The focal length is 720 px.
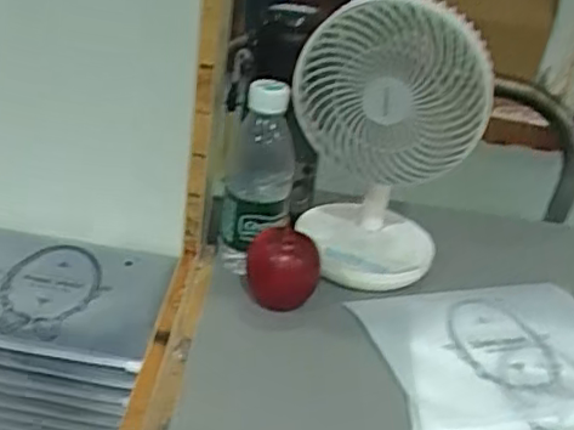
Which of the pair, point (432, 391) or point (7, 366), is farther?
point (7, 366)

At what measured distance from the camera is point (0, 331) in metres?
0.601

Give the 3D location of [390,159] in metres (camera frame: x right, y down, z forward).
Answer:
(0.092, -0.049, 0.643)

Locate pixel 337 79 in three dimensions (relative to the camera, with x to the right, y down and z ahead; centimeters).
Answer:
(4.3, -11.5, 61.8)

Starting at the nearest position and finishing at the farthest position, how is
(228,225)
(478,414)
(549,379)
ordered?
(478,414)
(549,379)
(228,225)

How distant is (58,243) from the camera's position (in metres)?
0.705

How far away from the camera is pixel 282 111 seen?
62.3 cm

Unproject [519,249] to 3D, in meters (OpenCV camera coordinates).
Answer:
(0.268, 0.040, 0.829)

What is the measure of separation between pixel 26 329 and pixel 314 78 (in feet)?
1.071

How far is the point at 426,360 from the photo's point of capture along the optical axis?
57.2 centimetres

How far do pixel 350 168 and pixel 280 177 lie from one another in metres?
0.086

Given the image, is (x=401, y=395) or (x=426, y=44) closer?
(x=401, y=395)

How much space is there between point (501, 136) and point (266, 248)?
2.132 m

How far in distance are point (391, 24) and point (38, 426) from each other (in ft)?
1.561

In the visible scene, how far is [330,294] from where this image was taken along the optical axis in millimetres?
647

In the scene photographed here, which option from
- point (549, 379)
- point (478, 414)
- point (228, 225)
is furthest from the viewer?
point (228, 225)

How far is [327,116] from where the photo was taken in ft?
2.102

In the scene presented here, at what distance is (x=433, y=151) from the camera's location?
0.627m

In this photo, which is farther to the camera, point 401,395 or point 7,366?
point 7,366

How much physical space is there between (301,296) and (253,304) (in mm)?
45

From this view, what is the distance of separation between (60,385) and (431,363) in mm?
316

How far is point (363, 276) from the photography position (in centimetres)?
66.3

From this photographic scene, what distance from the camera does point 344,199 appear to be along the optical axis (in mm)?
738
